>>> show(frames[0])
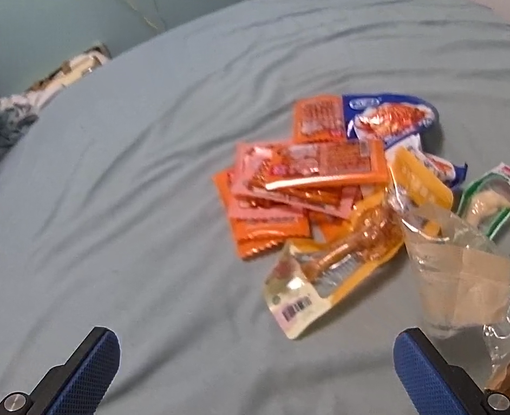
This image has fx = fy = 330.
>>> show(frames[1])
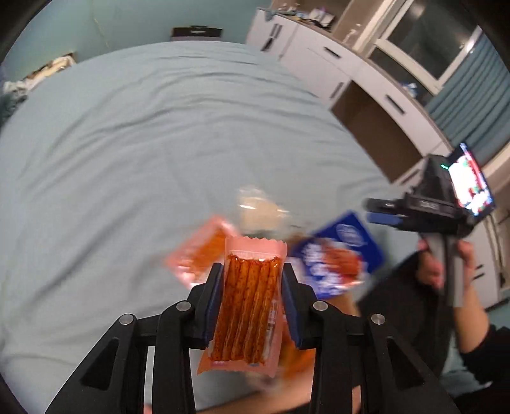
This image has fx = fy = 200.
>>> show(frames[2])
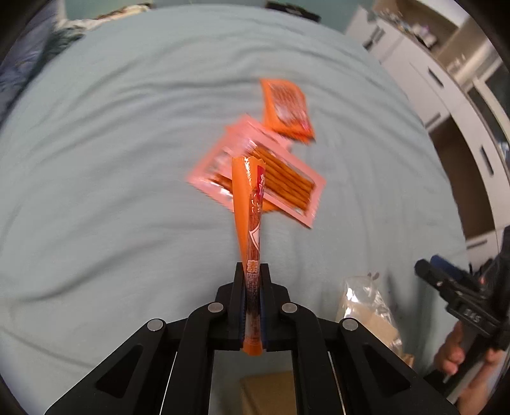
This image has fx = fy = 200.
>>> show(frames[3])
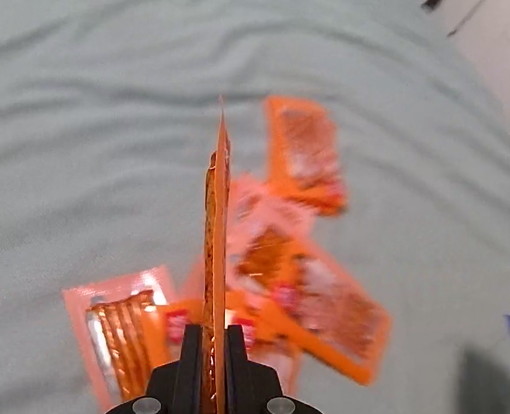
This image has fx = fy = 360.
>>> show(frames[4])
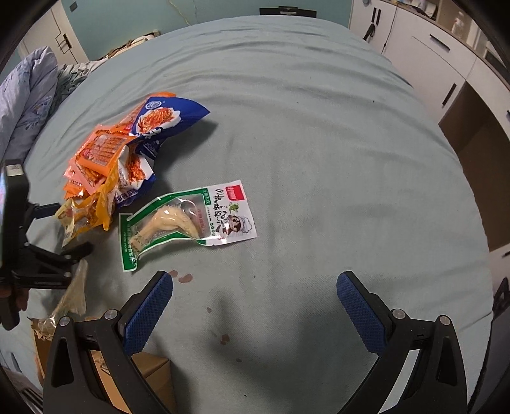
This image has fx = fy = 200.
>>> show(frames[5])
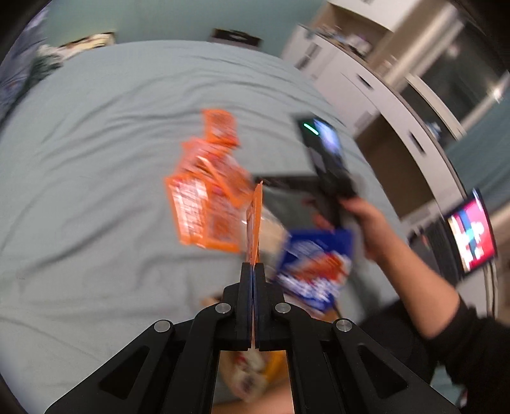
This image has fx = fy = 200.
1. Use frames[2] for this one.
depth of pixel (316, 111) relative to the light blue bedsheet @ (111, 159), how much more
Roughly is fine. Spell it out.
Eighty-five millimetres
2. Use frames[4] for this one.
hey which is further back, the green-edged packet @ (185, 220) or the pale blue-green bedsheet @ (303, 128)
The pale blue-green bedsheet
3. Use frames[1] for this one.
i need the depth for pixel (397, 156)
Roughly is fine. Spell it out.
One thousand forty millimetres
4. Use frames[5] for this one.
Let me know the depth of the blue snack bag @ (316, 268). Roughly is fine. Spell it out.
One hundred ninety-one millimetres
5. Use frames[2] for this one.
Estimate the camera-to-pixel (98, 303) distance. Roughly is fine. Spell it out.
One hundred twenty-nine millimetres
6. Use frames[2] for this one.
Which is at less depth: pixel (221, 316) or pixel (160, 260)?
Pixel (221, 316)
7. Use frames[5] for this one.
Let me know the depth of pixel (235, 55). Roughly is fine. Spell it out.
Six hundred twenty-nine millimetres
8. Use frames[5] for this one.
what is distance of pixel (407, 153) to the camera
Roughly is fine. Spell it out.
One thousand thirty-two millimetres
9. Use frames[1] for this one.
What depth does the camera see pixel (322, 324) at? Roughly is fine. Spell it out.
Sixty-four millimetres
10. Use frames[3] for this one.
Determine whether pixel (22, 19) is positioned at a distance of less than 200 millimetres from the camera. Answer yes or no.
No
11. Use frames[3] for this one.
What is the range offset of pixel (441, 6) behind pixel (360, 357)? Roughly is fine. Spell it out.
One thousand twenty-nine millimetres
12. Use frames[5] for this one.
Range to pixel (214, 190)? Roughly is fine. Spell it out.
Three hundred thirteen millimetres
